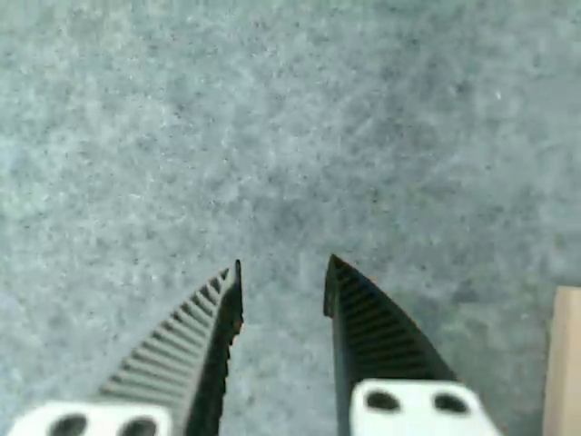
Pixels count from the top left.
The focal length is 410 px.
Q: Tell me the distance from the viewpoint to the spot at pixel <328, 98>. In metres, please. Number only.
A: 0.141
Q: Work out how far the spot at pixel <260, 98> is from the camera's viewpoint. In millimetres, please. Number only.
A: 140
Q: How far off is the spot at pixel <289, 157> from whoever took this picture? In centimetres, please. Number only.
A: 14.0
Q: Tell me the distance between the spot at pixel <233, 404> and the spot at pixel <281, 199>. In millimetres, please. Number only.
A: 69
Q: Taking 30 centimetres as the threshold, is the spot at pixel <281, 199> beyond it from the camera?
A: no
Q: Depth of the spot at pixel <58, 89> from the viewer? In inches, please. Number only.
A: 5.4
